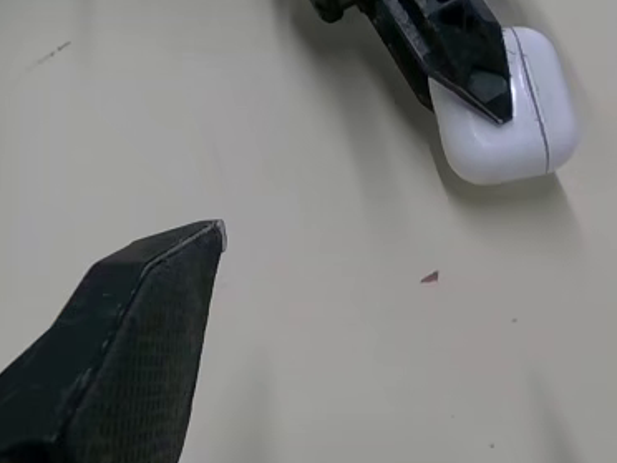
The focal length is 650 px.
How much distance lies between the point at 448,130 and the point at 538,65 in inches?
1.43

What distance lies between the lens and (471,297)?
0.197 metres

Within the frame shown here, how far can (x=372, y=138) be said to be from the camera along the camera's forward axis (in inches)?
8.89

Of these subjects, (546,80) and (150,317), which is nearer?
(150,317)

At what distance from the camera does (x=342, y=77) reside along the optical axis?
0.789 ft

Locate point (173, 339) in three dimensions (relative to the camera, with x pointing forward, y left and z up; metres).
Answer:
(0.086, 0.017, -0.013)

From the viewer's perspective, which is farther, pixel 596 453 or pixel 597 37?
pixel 597 37

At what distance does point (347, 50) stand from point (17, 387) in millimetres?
204

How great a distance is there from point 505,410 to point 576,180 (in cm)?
9.1

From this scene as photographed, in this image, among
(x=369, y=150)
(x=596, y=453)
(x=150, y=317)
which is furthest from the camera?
(x=369, y=150)

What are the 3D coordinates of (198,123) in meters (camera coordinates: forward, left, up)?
(0.225, 0.037, 0.037)

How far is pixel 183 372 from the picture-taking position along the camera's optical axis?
91 millimetres

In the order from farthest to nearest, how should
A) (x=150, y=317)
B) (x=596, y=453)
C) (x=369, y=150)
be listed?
(x=369, y=150)
(x=596, y=453)
(x=150, y=317)

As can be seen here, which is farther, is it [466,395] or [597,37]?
[597,37]

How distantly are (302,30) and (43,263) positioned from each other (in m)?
0.125

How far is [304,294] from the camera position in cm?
19.4

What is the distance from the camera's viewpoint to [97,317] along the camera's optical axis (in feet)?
0.243

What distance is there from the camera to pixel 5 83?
9.16 inches

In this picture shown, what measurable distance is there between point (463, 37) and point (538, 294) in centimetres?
8.4

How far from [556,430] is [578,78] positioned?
0.144 meters

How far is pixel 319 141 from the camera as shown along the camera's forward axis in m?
0.223

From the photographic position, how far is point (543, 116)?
0.196 metres

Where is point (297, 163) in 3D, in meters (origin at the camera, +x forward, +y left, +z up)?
(0.218, 0.003, 0.023)
